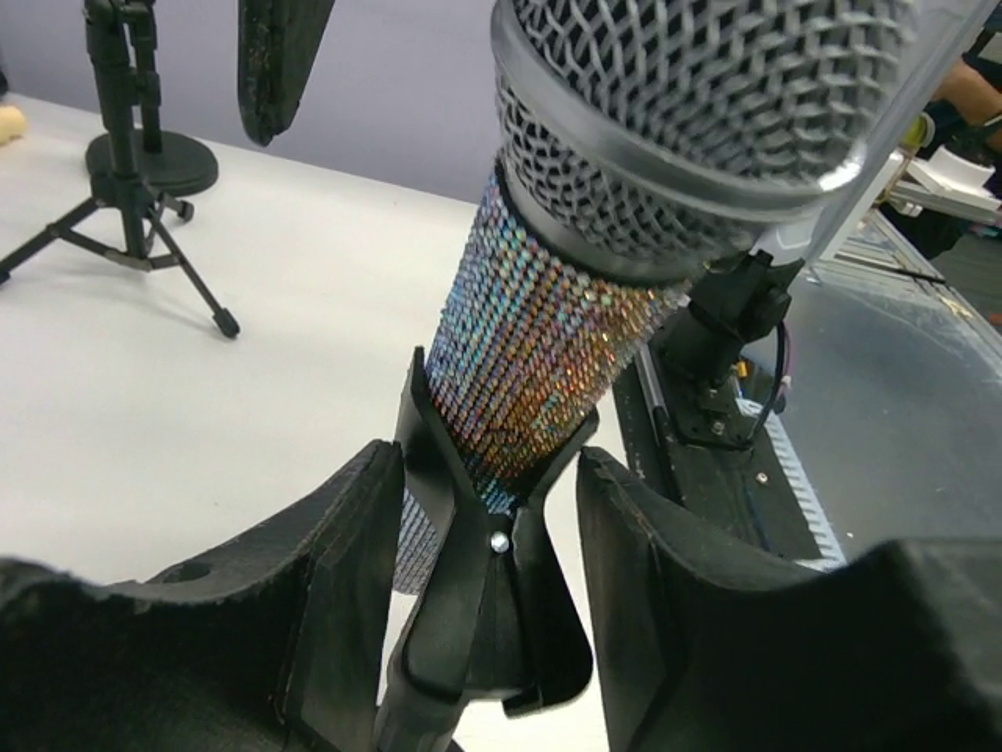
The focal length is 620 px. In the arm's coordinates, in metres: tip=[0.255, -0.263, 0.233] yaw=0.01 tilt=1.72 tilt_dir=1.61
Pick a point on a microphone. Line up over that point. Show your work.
Microphone: pixel (674, 129)
Where the gripper would land: below the image
Offset right in the image: about 0.004 m
Offset up in the image: about -0.023 m (as if seen from straight overhead; perspective puts the point's pixel above the landing spot)
Image right, in the arm's axes = (cos(yaw), sin(yaw)) = (cos(0.01), sin(0.01)) = (1.000, 0.010)
Image up, in the arm's axes = (-sin(yaw), cos(yaw)) = (-0.010, 1.000)
Move = offset right * image right + offset up * image up = 0.004 * (1.000, 0.010) + (-0.023) * (-0.010, 1.000) = (0.004, -0.023) m
Goal = tip + move = (0.255, -0.263) + (0.004, -0.023) = (0.259, -0.286) m
Distance to move = sqrt(0.004^2 + (-0.023)^2) = 0.023 m
Already lined up (within 0.02 m)? 0.023 >= 0.02, so no
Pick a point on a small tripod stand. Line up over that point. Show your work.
Small tripod stand: pixel (119, 188)
Where the gripper would land: below the image
Offset right in the image: about -0.241 m
Offset up in the image: about 0.312 m
Image right, in the arm's axes = (cos(yaw), sin(yaw)) = (cos(0.01), sin(0.01)) = (1.000, 0.010)
Image up, in the arm's axes = (-sin(yaw), cos(yaw)) = (-0.010, 1.000)
Move = offset right * image right + offset up * image up = -0.241 * (1.000, 0.010) + 0.312 * (-0.010, 1.000) = (-0.244, 0.310) m
Goal = tip + move = (0.255, -0.263) + (-0.244, 0.310) = (0.011, 0.047) m
Distance to move = sqrt((-0.244)^2 + 0.310^2) = 0.395 m
Already lined up (within 0.02 m)? 0.395 >= 0.02, so no
